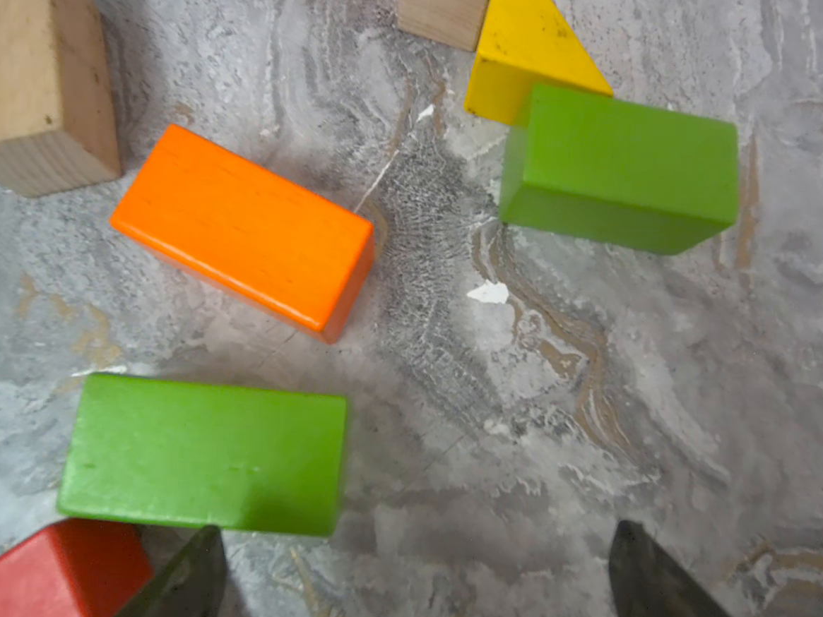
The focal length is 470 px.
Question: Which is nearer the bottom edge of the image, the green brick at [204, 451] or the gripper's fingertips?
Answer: the gripper's fingertips

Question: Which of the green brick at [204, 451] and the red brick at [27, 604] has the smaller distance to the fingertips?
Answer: the green brick

